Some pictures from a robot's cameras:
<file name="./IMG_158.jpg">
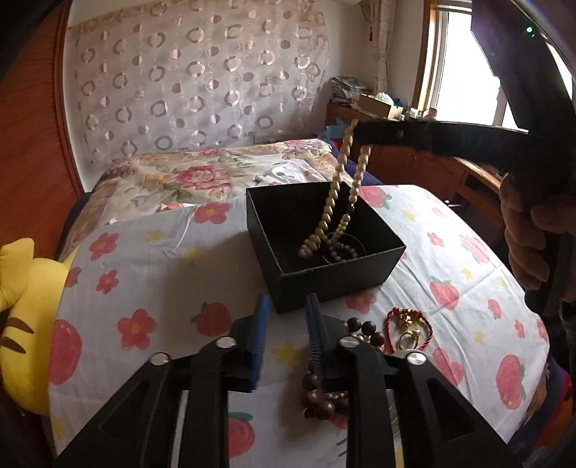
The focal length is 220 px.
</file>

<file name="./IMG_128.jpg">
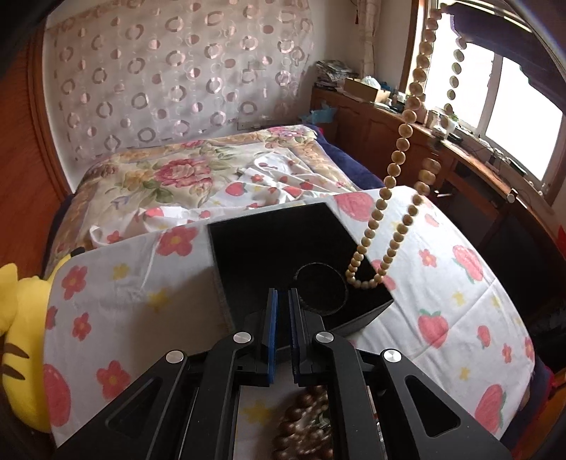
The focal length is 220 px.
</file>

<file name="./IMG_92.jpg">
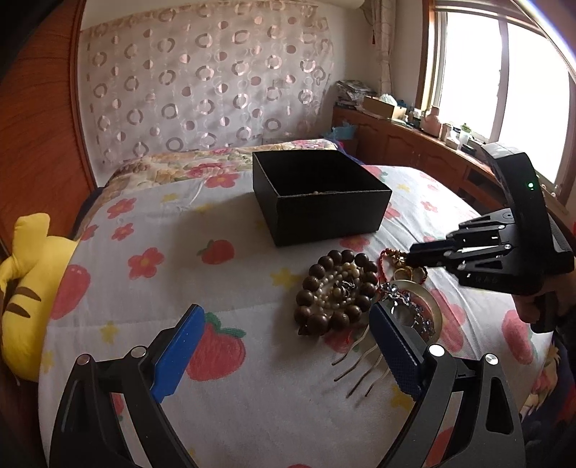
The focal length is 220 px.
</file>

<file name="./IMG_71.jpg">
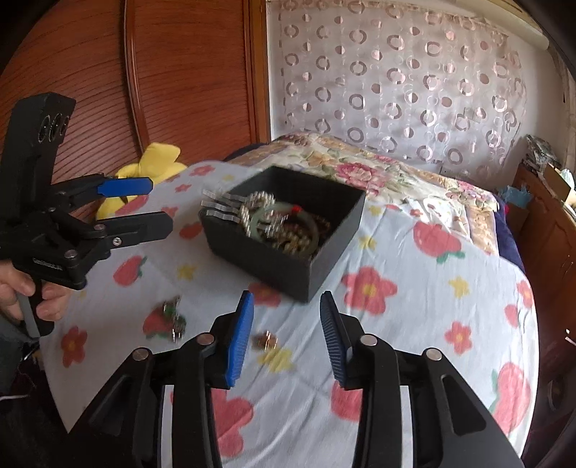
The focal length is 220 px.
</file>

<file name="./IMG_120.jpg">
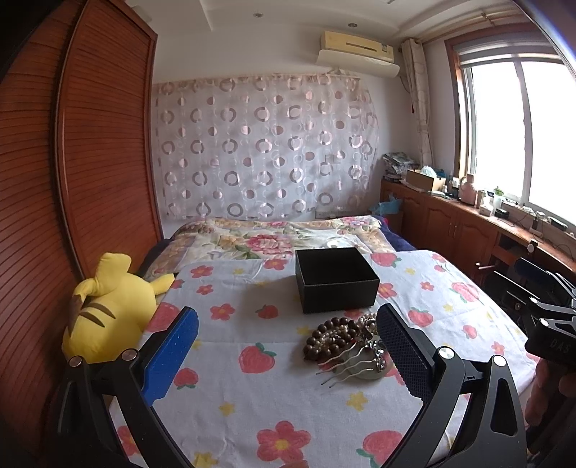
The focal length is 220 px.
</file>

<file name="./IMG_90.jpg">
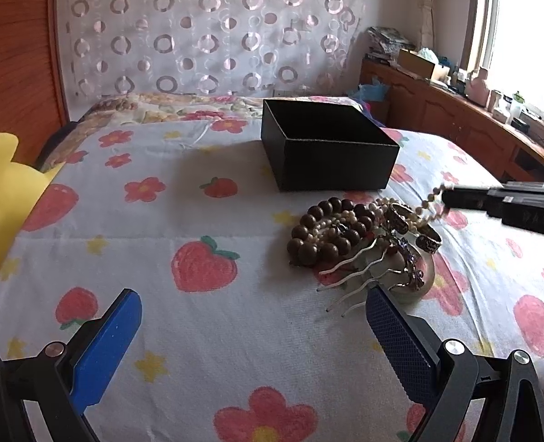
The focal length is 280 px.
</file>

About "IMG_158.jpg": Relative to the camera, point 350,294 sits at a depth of 8 in.
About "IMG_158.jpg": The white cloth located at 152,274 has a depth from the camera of 8 in.
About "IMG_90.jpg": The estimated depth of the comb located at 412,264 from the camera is 8 in.
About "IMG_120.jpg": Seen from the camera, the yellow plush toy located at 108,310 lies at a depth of 18 in.
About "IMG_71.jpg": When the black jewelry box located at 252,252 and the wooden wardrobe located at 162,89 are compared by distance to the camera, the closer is the black jewelry box.
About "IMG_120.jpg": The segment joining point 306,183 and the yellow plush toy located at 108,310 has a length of 80 in.
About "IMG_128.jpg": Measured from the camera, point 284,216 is 9 in away.
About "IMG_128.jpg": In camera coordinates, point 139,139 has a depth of 56 in.
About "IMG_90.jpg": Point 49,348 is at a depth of 2 in.
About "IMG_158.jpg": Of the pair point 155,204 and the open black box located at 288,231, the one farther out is point 155,204.
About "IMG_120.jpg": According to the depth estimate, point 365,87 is 71 in from the camera.
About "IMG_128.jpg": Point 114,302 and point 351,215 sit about 13 in from each other.
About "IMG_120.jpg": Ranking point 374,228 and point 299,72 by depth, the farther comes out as point 299,72.
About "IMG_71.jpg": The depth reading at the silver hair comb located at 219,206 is 9 in.
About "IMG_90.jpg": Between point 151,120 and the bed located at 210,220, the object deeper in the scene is point 151,120.
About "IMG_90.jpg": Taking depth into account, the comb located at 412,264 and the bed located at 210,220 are 7 in apart.
